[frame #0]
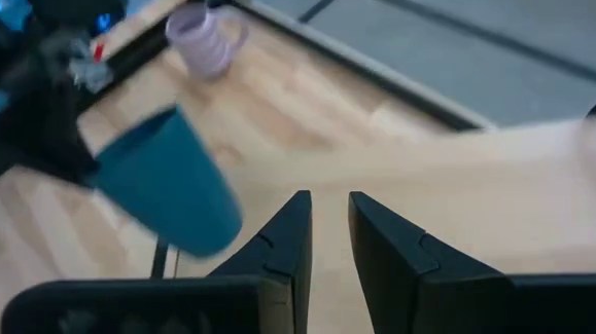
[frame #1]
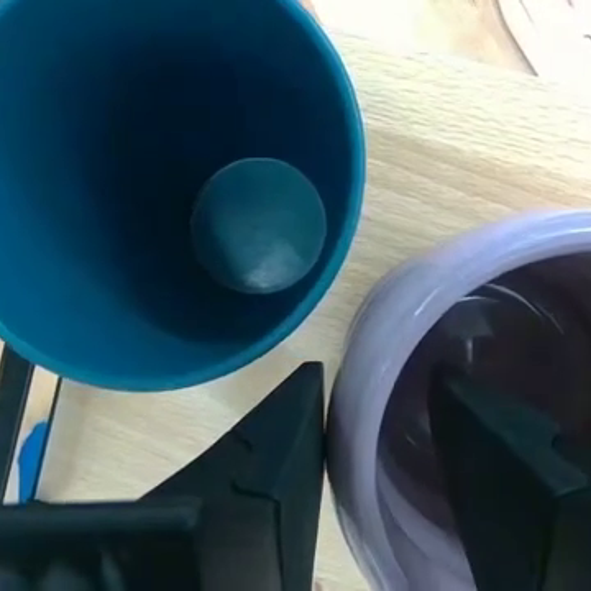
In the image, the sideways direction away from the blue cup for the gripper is right.
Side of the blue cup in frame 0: left.
